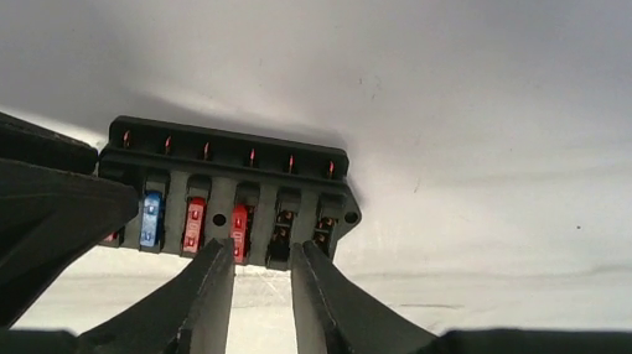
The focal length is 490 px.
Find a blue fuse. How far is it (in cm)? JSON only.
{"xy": [153, 201], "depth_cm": 17.2}
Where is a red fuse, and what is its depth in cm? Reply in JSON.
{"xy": [195, 219], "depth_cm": 17.5}
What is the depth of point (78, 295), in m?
0.225
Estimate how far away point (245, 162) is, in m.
0.184
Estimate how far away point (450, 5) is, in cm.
17.6
